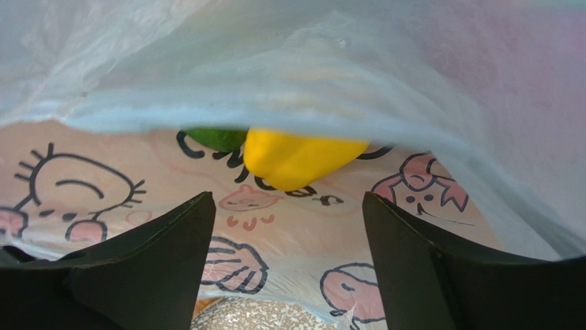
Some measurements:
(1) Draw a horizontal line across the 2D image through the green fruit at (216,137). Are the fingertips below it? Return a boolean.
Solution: True
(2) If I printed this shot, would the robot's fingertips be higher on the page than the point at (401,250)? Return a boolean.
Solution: True
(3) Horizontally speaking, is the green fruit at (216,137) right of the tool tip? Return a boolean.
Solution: False
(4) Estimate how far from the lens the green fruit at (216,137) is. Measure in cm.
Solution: 20.4
